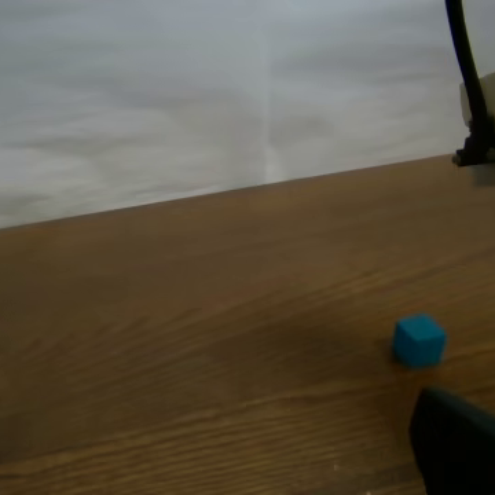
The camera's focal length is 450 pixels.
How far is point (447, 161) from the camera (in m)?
0.698
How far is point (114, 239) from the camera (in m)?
0.559
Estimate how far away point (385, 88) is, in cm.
64.9
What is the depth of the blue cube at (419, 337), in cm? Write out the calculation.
Real size ≈ 4.0 cm
Edge pixels: (419, 314), (419, 367)
Size in the image = 367 - 314 = 53 px
Depth = focal length * real size / size in the image = 450 * 4.0 / 53 = 34.0 cm
